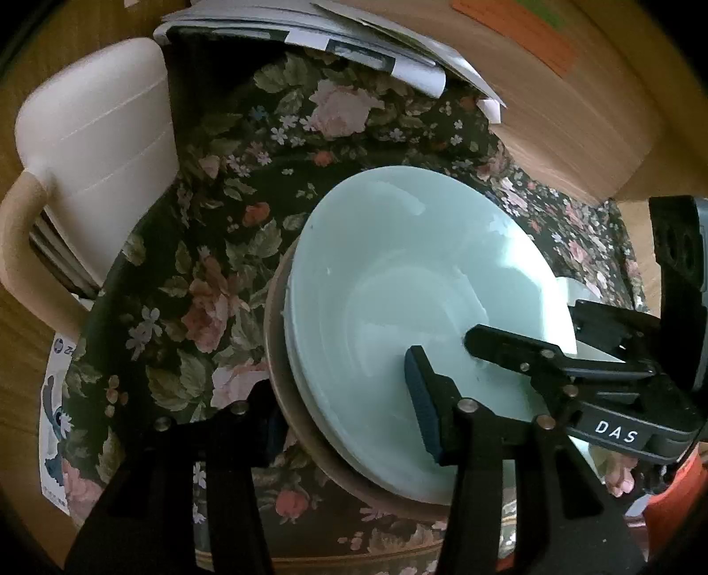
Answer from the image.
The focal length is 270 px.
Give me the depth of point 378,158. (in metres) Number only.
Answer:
0.245
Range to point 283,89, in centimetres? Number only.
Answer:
15.9
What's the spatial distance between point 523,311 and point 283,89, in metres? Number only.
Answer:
0.221
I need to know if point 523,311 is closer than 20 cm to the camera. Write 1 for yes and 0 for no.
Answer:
1
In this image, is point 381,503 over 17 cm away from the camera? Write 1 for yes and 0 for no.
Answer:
0
